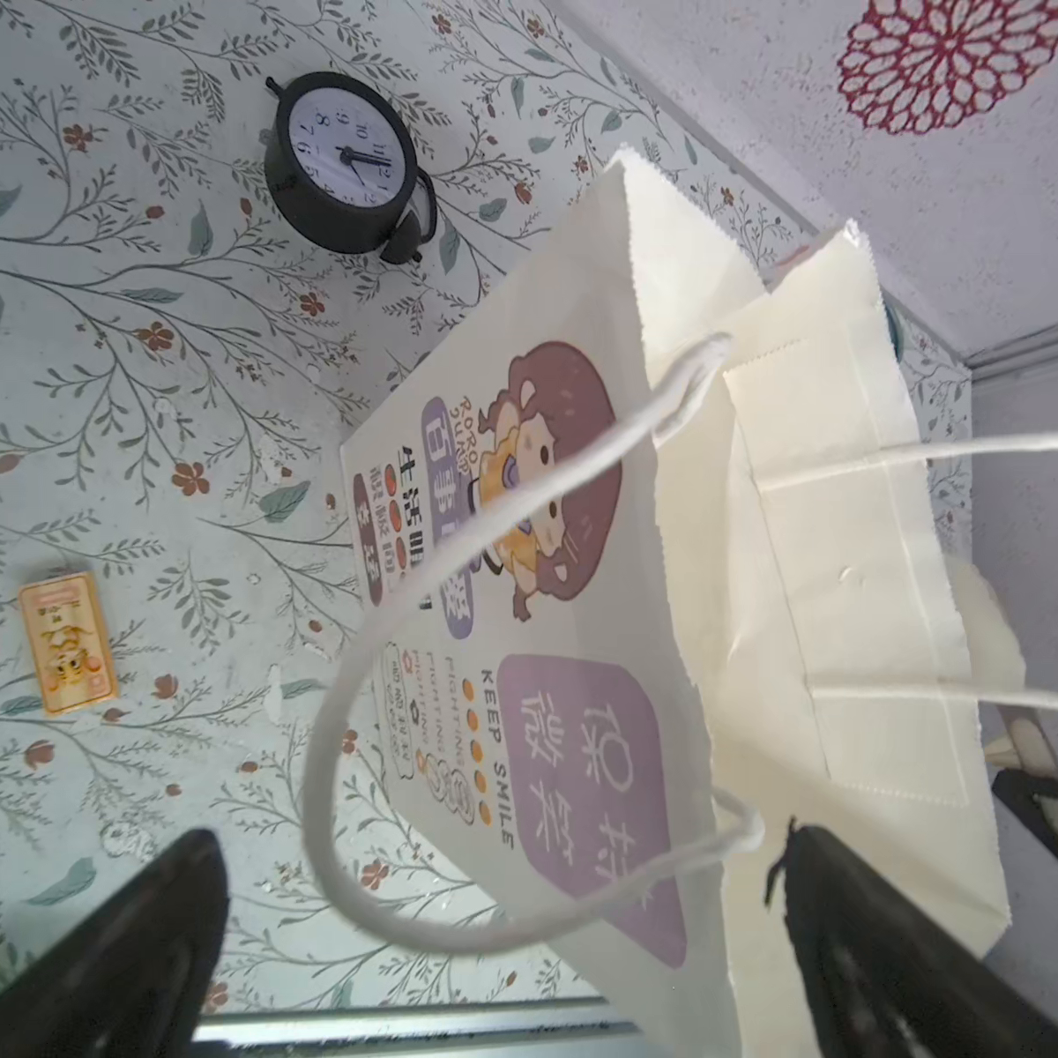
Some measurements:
> If the robot turns its camera a little to the left, does the black alarm clock move toward the middle of the view?
Yes
> After a top-bottom mirror of this image, would the black alarm clock sit in the left or right half?
Left
